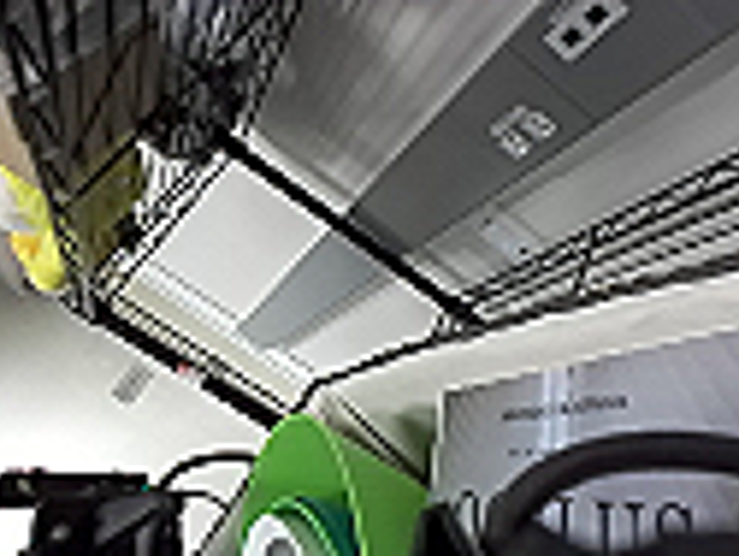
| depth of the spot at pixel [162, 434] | 9.0 ft |
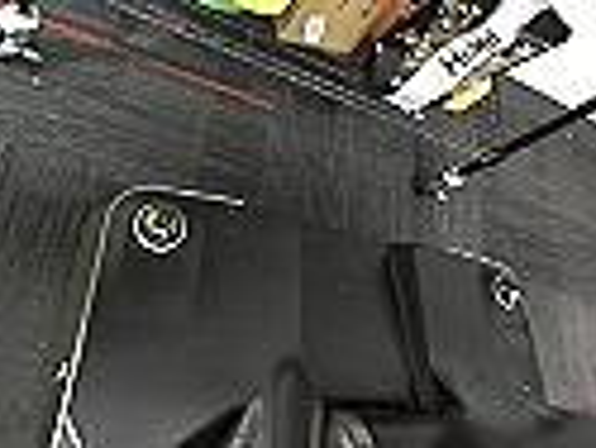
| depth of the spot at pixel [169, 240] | 1.5 ft |
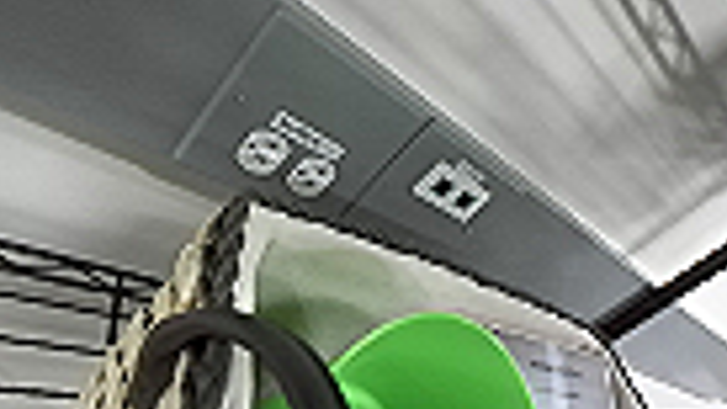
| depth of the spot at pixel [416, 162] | 1.2 ft |
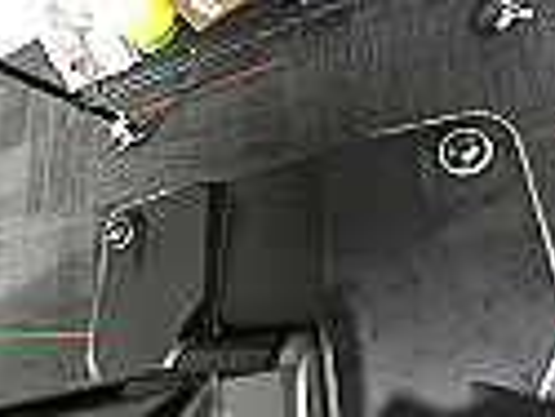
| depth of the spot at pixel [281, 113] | 2.9 ft |
